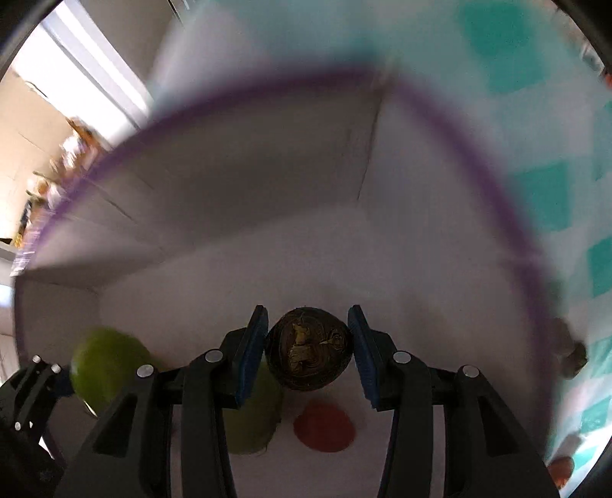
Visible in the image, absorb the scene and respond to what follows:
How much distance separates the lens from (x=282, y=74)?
6.2 centimetres

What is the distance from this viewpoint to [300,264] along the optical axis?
164 millimetres

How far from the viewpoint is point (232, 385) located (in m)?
0.064

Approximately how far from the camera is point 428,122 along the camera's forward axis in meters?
0.059

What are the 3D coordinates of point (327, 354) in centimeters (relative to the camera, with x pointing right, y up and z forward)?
(0.8, -4.3, 9.3)

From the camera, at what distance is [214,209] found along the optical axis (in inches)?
5.36

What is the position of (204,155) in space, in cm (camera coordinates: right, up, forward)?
(-4.6, 4.4, 9.2)

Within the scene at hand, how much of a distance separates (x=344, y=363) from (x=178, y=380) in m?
0.070

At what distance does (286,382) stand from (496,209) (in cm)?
10.4

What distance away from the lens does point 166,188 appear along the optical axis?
10.4 cm

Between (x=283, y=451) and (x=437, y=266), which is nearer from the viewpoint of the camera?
(x=437, y=266)

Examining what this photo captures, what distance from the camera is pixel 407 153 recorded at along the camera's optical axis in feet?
0.261

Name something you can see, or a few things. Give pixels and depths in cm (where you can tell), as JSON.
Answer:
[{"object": "dark brown round fruit", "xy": [309, 354], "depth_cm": 9.2}, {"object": "green fruit", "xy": [252, 417], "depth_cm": 9.9}, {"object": "orange fruit", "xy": [324, 426], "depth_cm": 11.6}, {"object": "teal-and-white checked tablecloth", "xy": [542, 191]}, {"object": "reddish fruit", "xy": [560, 469]}]

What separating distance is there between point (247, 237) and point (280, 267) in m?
0.035

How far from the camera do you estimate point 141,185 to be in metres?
0.095

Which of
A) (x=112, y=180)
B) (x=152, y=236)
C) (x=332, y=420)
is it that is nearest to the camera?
(x=112, y=180)

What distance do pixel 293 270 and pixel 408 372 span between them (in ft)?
0.364

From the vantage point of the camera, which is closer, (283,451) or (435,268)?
(435,268)
